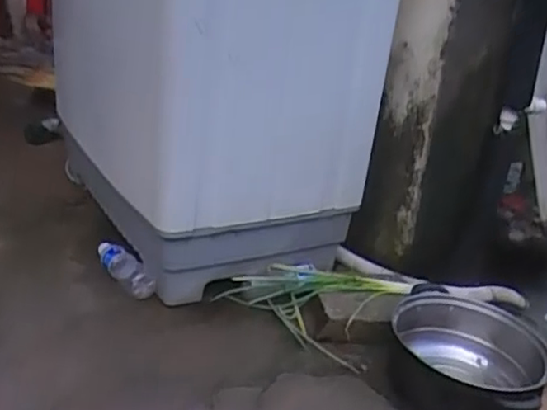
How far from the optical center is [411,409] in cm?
122.4

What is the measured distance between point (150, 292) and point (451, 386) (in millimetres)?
643

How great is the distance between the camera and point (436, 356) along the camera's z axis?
54.75 inches

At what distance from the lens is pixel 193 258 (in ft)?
4.563

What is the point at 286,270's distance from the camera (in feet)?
4.928

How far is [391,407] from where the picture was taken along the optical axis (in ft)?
4.007

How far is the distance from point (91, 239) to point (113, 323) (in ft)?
1.036

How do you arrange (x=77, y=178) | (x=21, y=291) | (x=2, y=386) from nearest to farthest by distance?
(x=2, y=386)
(x=21, y=291)
(x=77, y=178)

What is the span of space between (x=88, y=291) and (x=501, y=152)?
1.001 meters

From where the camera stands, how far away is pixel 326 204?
5.185 feet

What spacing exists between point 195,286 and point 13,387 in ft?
1.417

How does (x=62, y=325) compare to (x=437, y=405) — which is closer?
(x=437, y=405)

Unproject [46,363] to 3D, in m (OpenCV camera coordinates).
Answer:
(-0.482, 0.336, 1.374)

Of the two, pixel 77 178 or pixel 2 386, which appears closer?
pixel 2 386

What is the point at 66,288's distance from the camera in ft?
4.848

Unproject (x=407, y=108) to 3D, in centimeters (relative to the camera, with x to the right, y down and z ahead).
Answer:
(31.4, -22.5, 151.9)

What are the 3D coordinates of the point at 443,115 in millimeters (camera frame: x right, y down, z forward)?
(386, -203, 1480)

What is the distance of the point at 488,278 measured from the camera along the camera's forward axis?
1.734 m

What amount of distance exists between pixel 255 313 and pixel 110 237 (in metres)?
0.436

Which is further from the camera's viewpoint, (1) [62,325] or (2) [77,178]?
(2) [77,178]

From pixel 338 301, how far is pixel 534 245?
61.8cm

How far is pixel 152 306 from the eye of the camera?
140.0cm

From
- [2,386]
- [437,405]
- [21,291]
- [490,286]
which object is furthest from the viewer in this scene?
[490,286]
